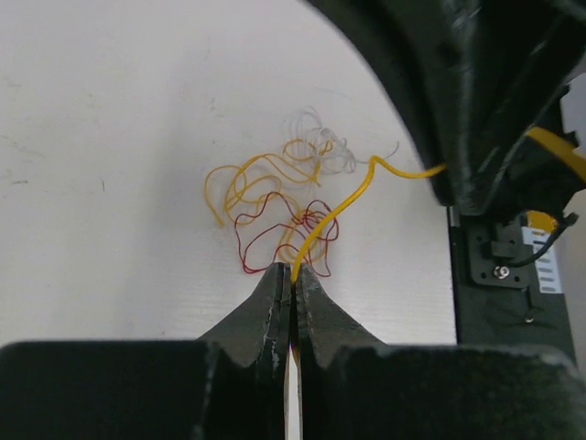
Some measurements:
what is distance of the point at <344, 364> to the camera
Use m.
0.03 m
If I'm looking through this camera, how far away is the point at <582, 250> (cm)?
45 cm
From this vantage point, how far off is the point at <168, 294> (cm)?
34 cm
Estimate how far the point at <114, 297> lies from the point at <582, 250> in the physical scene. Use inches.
20 in
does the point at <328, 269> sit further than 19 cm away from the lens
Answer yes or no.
Yes
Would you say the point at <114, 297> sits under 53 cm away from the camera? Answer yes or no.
Yes
